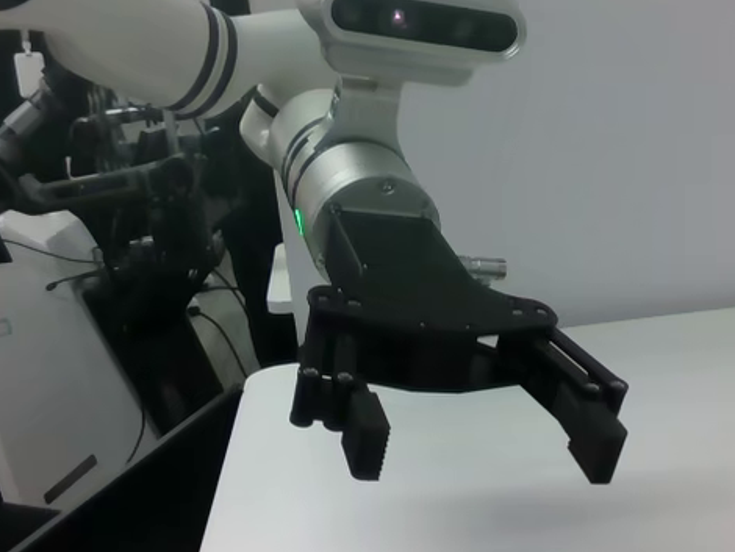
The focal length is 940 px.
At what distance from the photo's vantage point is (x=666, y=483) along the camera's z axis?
52.7 centimetres

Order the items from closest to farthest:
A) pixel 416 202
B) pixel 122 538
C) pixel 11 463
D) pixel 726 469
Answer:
pixel 416 202, pixel 726 469, pixel 122 538, pixel 11 463

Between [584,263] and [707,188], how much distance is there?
12.0 cm

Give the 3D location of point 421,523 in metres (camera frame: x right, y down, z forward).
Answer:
(0.030, 0.136, 0.526)

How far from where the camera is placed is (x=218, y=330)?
2.052m

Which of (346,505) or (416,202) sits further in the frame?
(346,505)

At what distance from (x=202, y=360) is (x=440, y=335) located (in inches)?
64.90

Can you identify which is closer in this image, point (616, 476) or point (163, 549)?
point (616, 476)

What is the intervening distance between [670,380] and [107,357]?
1384 millimetres

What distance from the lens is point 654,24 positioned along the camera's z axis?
2.509ft

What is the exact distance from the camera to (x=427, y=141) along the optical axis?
0.795m

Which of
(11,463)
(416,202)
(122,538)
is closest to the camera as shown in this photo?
(416,202)

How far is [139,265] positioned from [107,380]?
0.260 m

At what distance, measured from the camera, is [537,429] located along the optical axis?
2.037 ft

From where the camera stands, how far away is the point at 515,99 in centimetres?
78.4

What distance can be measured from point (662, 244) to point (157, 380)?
127.8 centimetres

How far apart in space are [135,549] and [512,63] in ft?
1.549

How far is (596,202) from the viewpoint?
809mm

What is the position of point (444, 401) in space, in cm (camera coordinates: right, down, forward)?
(5.6, 9.1, 68.6)

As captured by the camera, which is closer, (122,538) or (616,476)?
(616,476)

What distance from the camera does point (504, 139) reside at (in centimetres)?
79.4

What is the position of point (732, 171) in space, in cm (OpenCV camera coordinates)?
(30.8, -8.8, 80.0)

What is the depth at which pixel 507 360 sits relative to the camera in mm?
370
